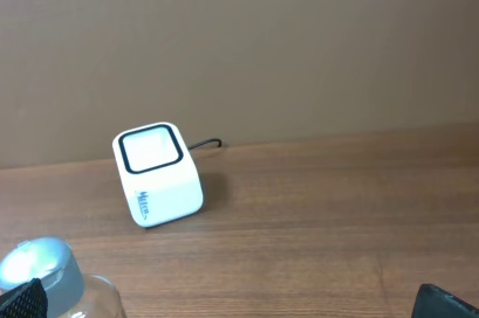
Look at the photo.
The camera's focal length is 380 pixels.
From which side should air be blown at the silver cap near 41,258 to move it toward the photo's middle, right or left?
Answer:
left
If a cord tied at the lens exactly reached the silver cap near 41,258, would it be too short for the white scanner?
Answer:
yes
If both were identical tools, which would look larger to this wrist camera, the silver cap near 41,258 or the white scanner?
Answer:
the silver cap
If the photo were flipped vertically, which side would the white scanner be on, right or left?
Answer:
left
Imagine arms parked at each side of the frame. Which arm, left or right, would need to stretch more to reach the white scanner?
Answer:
right
